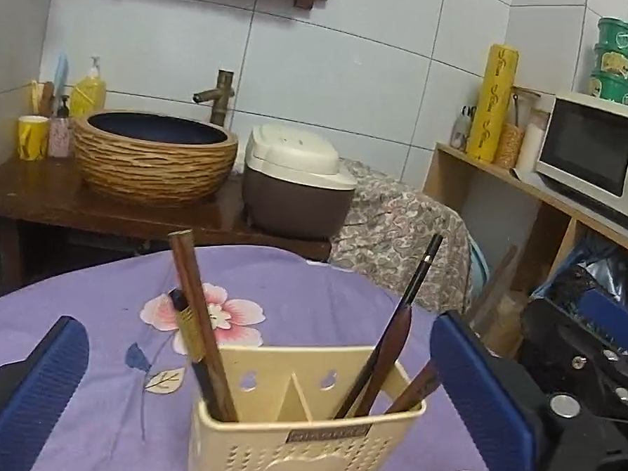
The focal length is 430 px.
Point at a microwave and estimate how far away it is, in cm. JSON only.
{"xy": [618, 156], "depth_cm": 73.8}
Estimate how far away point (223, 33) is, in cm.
116.9
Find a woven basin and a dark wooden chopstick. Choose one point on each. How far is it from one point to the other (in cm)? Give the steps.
Woven basin: at (154, 159), depth ≈ 81.8 cm
Dark wooden chopstick: at (181, 242), depth ≈ 24.7 cm
Gap in the image plane ≈ 18.5 cm
Depth gap = 81.8 − 24.7 = 57.1 cm
Total distance = √(gap in the image plane² + depth gap²) = √(18.5² + 57.1²) = 60.0 cm
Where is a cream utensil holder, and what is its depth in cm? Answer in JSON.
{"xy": [283, 470], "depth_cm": 23.1}
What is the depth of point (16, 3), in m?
0.828
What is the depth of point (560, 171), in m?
0.929
